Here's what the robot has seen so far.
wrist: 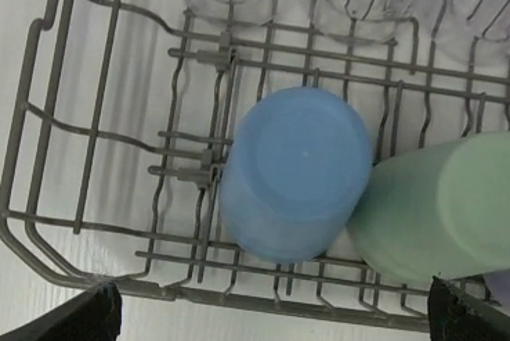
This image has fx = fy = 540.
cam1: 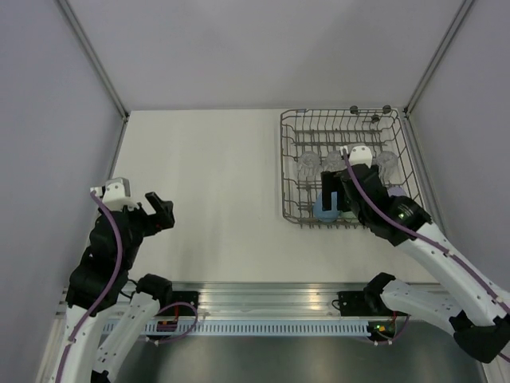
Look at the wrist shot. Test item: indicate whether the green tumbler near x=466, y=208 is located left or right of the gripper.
Right.
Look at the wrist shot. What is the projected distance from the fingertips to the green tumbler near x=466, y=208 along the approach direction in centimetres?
7.2 cm.
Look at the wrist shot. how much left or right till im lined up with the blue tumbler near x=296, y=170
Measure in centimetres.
1.0 cm right.
